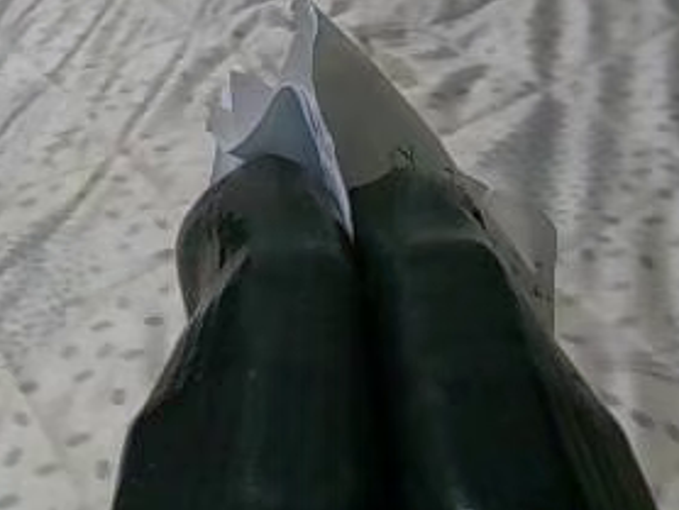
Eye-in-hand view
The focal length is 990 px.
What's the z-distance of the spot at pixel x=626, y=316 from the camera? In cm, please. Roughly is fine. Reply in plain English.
From where the picture was taken, the spot at pixel x=626, y=316 is about 38 cm away.
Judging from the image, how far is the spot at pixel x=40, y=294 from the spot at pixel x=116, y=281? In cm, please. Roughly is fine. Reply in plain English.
The spot at pixel x=40, y=294 and the spot at pixel x=116, y=281 are 3 cm apart.
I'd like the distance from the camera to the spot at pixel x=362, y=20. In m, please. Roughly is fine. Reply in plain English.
The depth of the spot at pixel x=362, y=20 is 0.57 m.
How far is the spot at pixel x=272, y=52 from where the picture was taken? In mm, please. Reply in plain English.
Measured from the camera, the spot at pixel x=272, y=52 is 558 mm away.
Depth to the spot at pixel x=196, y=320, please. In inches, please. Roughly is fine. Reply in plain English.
Along the camera's viewing axis, the spot at pixel x=196, y=320 is 3 in out.
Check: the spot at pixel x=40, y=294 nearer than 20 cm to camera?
no
